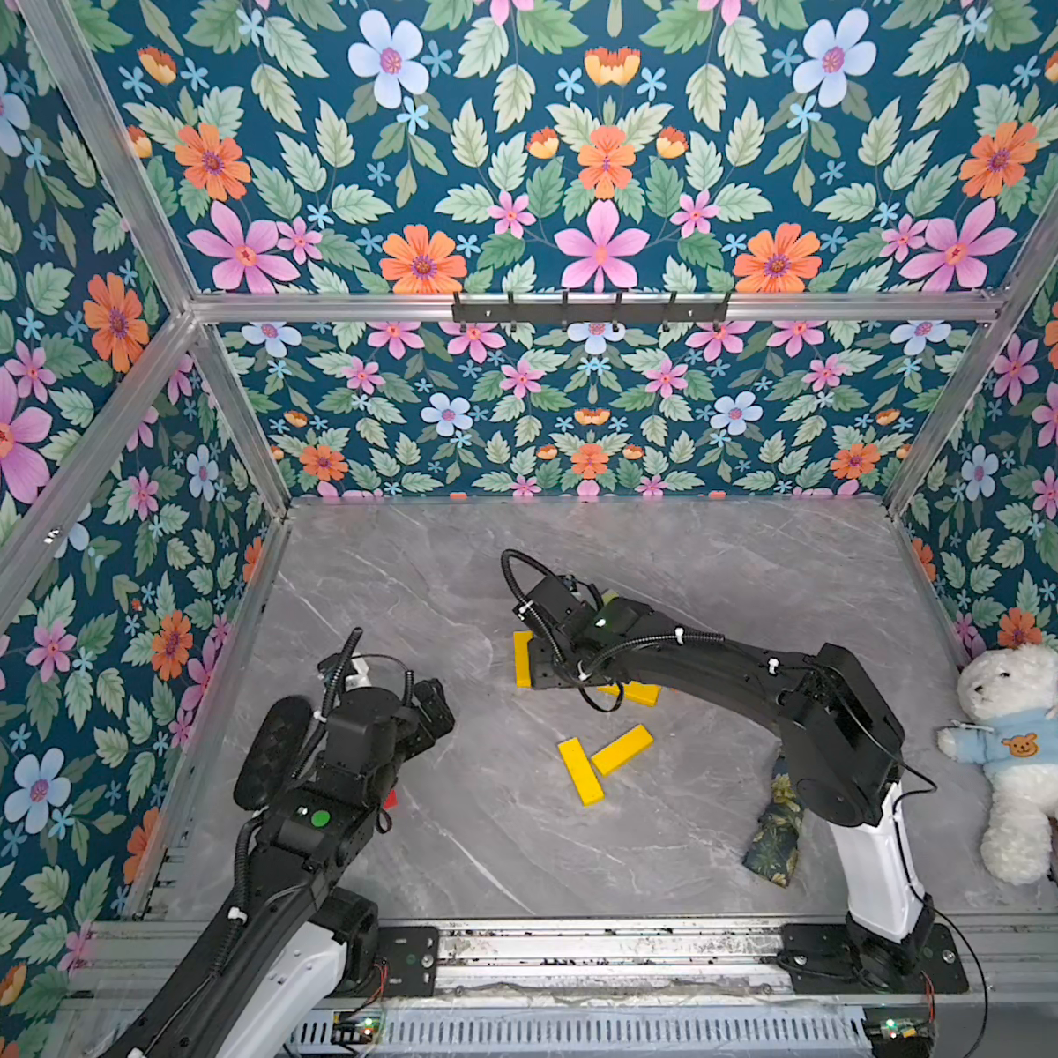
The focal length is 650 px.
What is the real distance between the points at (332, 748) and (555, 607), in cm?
26.8
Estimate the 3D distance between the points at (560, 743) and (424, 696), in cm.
25.7
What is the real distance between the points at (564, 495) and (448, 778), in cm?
58.1
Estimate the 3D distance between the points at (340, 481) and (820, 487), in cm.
92.5
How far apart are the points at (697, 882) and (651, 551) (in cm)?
54.2
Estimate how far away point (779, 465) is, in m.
1.214
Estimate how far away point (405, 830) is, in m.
0.855
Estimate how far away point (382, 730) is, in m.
0.613
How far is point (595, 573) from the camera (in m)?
1.126
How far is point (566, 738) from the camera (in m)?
0.926
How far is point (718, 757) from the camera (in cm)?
91.9
